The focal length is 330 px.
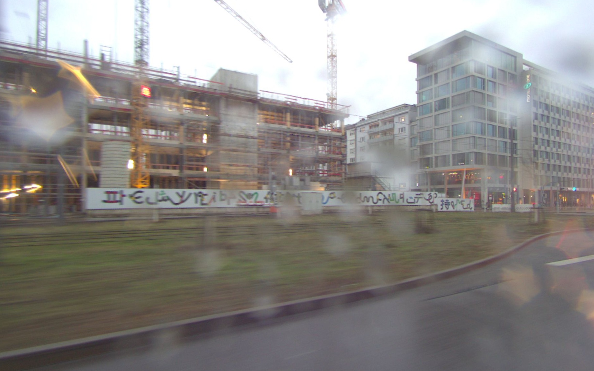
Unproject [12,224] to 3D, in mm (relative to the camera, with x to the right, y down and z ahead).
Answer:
(-15704, 2094, 18260)

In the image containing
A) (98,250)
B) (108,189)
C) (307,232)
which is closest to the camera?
(98,250)

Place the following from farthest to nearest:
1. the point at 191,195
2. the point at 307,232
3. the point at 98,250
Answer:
the point at 191,195 > the point at 307,232 > the point at 98,250

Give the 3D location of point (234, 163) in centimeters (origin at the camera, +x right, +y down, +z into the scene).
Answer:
(-900, -301, 4763)

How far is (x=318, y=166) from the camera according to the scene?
53.0 meters

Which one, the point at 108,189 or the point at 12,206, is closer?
the point at 108,189

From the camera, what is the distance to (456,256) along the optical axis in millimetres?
7285

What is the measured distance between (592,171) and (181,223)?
99.3 ft

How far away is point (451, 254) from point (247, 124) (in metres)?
44.0

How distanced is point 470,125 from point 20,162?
2944 inches

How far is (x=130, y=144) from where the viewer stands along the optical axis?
3846 cm

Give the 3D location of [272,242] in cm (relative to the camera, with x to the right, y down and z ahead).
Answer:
(-72, 166, 998)

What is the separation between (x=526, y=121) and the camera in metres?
77.8

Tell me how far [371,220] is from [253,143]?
1221 inches

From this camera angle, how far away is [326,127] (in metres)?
56.4

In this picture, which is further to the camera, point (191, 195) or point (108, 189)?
point (191, 195)

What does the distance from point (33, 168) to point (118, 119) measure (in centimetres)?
1263

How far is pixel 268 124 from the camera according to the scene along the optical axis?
50.7m

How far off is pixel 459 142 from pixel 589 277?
238 ft

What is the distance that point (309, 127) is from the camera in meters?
54.6

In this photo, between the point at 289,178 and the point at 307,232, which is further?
the point at 289,178

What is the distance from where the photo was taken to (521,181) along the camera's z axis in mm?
78043

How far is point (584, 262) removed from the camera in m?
7.45
